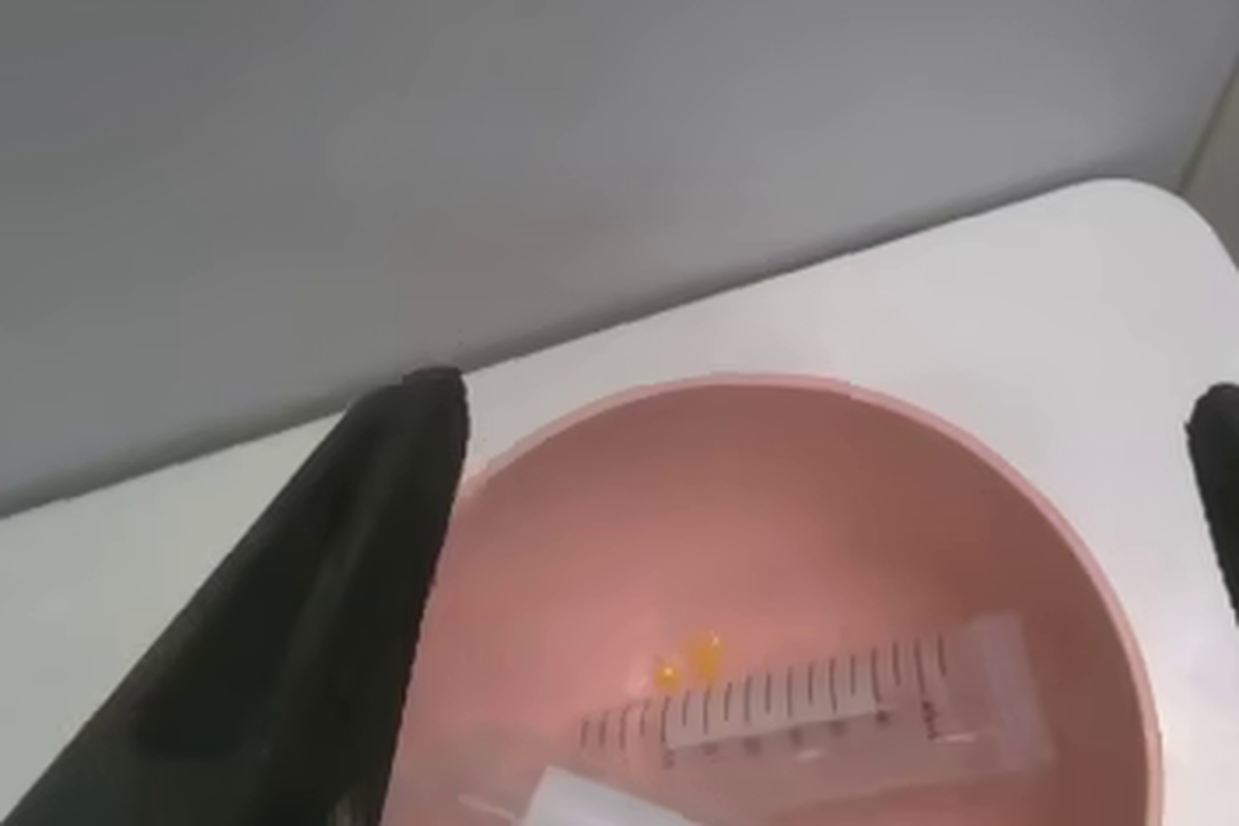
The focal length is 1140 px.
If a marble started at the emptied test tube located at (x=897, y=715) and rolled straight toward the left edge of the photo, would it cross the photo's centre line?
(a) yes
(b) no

(a) yes

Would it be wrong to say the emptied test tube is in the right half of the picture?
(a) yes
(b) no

(b) no

